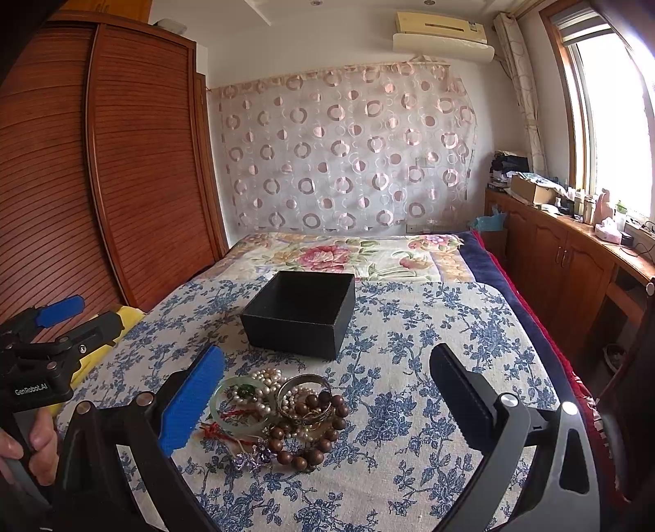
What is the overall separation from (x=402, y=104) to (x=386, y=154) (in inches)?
18.75

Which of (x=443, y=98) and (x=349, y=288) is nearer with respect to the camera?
(x=349, y=288)

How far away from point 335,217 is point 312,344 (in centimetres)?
201.1

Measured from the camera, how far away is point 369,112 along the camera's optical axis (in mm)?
1741

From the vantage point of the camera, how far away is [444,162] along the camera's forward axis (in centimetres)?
179.5

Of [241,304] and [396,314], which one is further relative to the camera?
[241,304]

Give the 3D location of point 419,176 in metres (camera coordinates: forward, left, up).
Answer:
(1.910, -0.791, 0.847)

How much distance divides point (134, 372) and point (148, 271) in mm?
813

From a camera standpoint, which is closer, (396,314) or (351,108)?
(396,314)

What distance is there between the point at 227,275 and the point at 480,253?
1271 mm

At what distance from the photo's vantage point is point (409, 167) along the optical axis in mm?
1903

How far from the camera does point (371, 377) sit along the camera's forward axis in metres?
0.27

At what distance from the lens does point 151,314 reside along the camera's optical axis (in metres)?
0.43

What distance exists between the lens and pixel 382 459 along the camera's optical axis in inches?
7.07

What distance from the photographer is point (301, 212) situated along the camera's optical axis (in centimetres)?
224.1

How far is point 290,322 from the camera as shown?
29.1 cm

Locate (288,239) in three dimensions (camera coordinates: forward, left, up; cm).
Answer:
(153.7, 23.3, 22.7)

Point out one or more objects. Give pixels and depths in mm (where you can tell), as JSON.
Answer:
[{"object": "open black box", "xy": [303, 313], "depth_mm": 408}, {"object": "floral quilt", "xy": [347, 253], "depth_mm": 1334}, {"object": "brown bead bracelet", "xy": [311, 442]}, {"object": "pale green bangle", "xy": [239, 404]}, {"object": "wooden cabinet run", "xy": [573, 266]}]
